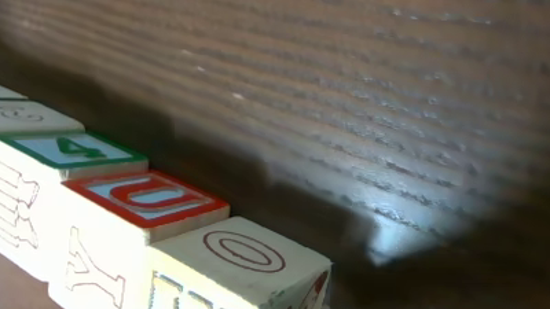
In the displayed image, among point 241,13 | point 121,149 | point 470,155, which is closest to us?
point 470,155

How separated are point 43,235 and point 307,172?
6.4cm

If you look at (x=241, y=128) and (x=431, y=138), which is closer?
(x=431, y=138)

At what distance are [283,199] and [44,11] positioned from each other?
4.03 inches

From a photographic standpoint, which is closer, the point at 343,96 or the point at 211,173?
the point at 343,96

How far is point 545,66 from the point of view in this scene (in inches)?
2.95

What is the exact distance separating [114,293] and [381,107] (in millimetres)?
68

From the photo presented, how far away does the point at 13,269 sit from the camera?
0.176 metres

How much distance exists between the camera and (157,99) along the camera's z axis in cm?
12.5

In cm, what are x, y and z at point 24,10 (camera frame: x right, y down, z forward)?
(-8.2, -4.7, 15.5)

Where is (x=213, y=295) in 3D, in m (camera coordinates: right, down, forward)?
(-0.011, 0.026, 0.081)

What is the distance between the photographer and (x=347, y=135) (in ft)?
0.315

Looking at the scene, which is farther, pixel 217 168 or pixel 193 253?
pixel 217 168

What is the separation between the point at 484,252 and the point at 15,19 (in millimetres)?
161

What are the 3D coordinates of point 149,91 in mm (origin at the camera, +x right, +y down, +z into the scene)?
(-34, -17, 127)

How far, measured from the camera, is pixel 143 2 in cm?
12.5

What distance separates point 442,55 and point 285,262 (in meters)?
0.052

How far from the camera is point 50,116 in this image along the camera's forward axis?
0.463 feet

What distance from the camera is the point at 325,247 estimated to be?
10.1cm

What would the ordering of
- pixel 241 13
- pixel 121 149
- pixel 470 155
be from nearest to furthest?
1. pixel 470 155
2. pixel 241 13
3. pixel 121 149

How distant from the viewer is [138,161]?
0.404ft

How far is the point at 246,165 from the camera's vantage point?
0.111 meters

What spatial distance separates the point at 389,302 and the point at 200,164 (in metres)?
0.059
